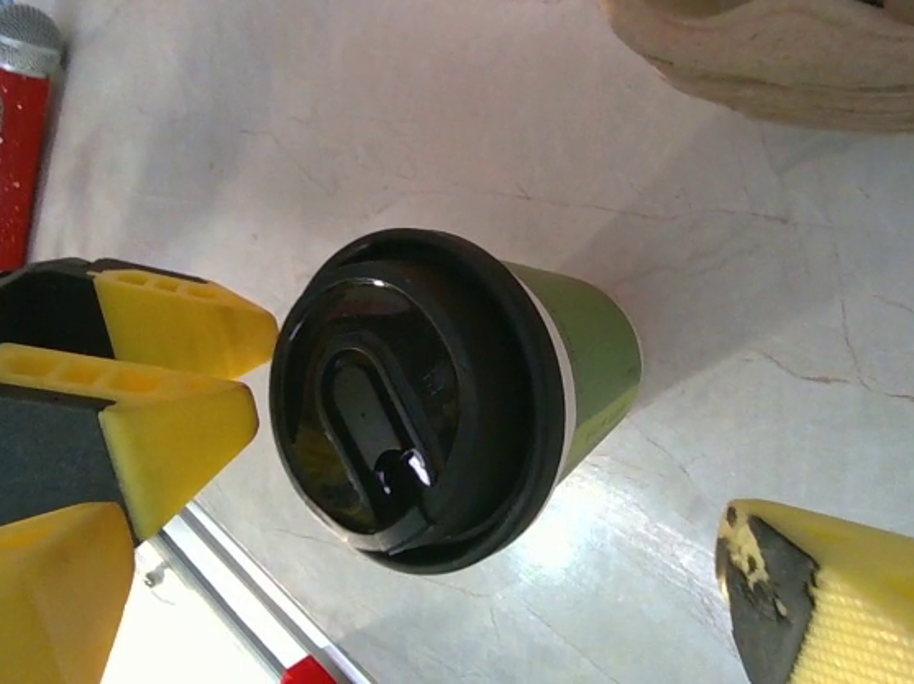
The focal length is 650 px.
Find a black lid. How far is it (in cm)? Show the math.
Position in the image: (417, 381)
Opposite edges: (416, 232), (416, 571)
Span in pixels = 571 − 232 = 339 px
Physical span ≈ 8.7 cm
Depth = focal length × physical span / span in pixels = 650 × 8.7 / 339 = 16.7 cm
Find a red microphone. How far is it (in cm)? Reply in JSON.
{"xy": [23, 35], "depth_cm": 46.7}
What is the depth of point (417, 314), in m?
0.156
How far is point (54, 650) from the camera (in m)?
0.076
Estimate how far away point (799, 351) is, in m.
0.214
